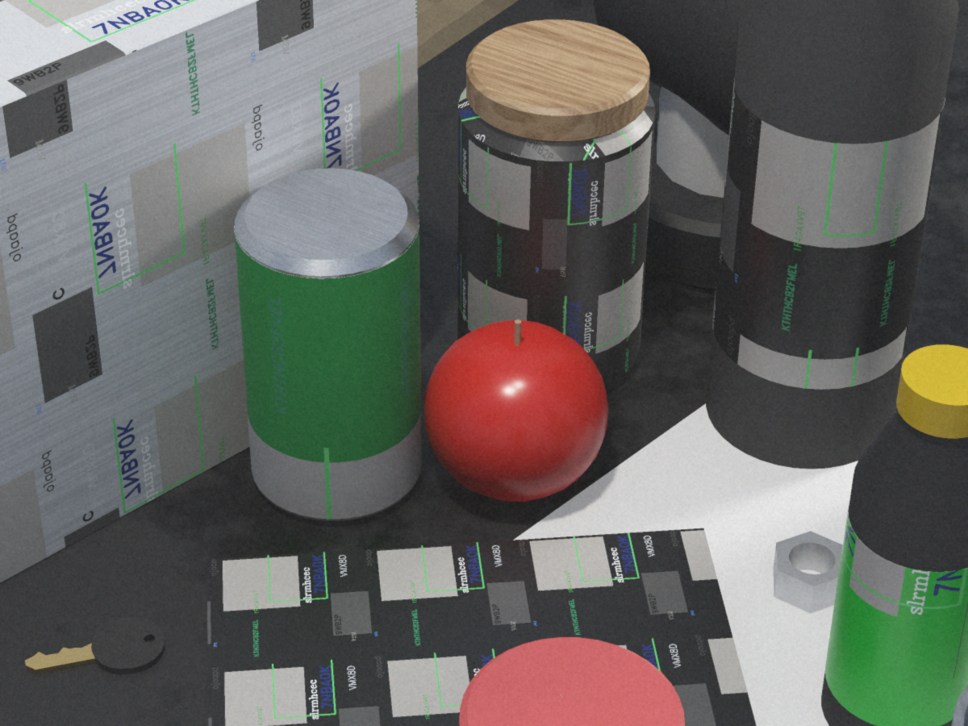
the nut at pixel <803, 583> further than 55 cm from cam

Yes.

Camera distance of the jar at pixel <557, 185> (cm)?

84.7 cm.

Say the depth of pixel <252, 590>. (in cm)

80.7 cm.

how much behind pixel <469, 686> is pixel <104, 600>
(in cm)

20.6 cm.

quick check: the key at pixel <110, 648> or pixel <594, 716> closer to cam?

Pixel <594, 716>.

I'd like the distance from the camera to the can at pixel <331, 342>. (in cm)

80.1 cm.

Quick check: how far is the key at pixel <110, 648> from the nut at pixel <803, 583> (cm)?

24.8 cm.

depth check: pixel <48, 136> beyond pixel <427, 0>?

No.

